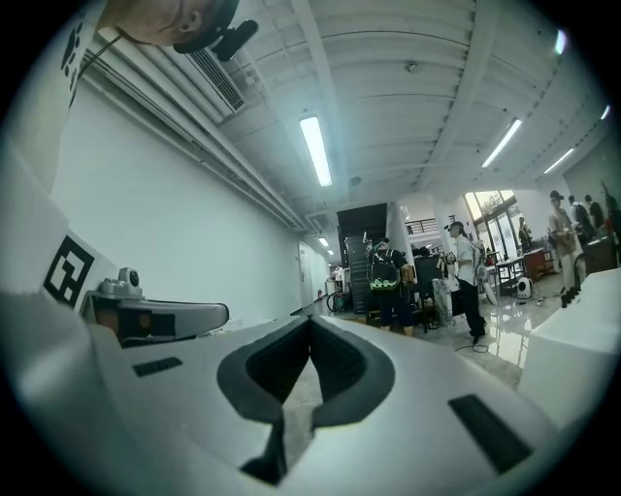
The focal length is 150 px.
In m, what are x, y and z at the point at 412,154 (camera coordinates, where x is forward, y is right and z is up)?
(1.880, 1.699, 1.511)

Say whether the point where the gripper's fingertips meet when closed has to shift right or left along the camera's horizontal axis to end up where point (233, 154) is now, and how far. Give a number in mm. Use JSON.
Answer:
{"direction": "left", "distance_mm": 851}

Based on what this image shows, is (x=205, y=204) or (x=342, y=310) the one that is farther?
(x=342, y=310)

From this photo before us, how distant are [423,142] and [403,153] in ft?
1.210

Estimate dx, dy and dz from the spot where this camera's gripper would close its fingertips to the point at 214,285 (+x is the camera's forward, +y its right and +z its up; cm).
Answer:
(137.5, -107.8, -39.8)

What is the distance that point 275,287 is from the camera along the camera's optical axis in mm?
2743

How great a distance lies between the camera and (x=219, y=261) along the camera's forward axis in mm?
1619

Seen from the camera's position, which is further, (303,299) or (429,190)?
(303,299)

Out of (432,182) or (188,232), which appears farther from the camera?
(432,182)

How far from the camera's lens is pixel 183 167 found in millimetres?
1199

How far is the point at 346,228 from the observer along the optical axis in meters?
3.787

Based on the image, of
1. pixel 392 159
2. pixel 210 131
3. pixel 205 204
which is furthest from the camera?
pixel 392 159

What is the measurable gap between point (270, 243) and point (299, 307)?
1934 mm

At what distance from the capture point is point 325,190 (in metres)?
2.819

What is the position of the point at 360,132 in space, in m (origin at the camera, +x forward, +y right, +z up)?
(1.568, 0.663, 1.488)

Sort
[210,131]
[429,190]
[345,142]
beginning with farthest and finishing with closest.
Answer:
[429,190] → [345,142] → [210,131]

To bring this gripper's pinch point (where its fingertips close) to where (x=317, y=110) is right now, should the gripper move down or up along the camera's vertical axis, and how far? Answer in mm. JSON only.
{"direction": "up", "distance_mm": 1550}

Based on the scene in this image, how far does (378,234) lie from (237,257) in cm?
348.7

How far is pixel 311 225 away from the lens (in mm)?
3833

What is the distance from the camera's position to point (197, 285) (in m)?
1.272

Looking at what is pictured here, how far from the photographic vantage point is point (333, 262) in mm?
5678

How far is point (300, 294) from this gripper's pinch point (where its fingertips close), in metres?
4.008

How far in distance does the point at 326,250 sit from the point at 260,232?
3.212m

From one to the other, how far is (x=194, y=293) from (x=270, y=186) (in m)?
1.724

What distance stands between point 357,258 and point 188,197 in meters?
3.003

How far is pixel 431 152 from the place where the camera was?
1775mm

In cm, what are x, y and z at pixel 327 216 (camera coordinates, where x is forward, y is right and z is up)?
(364.9, 45.4, 75.3)
